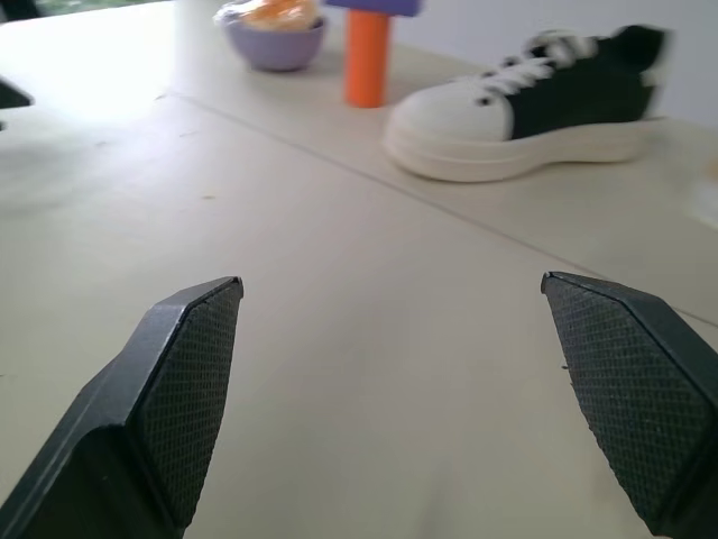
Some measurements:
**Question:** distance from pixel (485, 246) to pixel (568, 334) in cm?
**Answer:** Somewhere around 21.2 cm.

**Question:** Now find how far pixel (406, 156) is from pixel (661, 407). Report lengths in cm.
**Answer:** Approximately 30.5 cm.

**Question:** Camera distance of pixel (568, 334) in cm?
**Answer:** Somewhere near 9.2 cm.

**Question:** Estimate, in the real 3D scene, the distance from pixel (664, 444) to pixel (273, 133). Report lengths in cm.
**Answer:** Straight line: 40.1 cm.

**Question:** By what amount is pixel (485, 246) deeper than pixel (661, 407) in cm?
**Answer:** About 23.4 cm.

